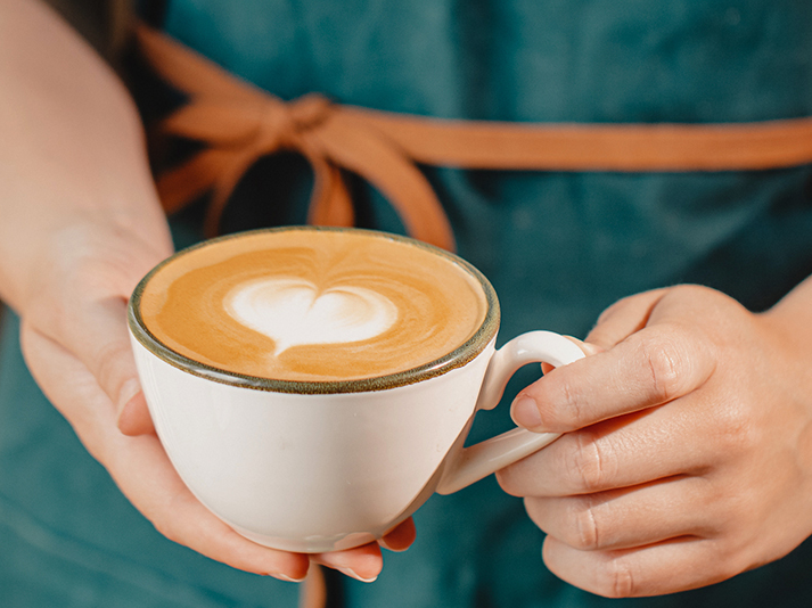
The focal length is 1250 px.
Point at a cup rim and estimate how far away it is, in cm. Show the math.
Location: (320, 385)
Endpoints: (130, 327), (498, 327)
Size in pixels = 498 − 130 = 368 px
Actual size ≈ 9.5 cm
Depth = focal length × actual size / size in pixels = 1250 × 9.5 / 368 = 32.3 cm
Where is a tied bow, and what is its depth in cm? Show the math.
Location: (279, 131)
Endpoints: (141, 47), (448, 218)
Size in pixels = √((448 − 141)² + (218 − 47)²) = 351 px
Actual size ≈ 13.8 cm
Depth = focal length × actual size / size in pixels = 1250 × 13.8 / 351 = 49.1 cm
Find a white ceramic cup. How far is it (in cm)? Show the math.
Location: (336, 430)
Endpoints: (165, 449), (580, 354)
Size in pixels = √((580 − 165)² + (449 − 354)²) = 426 px
Actual size ≈ 11.3 cm
Depth = focal length × actual size / size in pixels = 1250 × 11.3 / 426 = 33.2 cm
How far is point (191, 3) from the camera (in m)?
0.527
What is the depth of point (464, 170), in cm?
49.7
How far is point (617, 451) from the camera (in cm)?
35.3
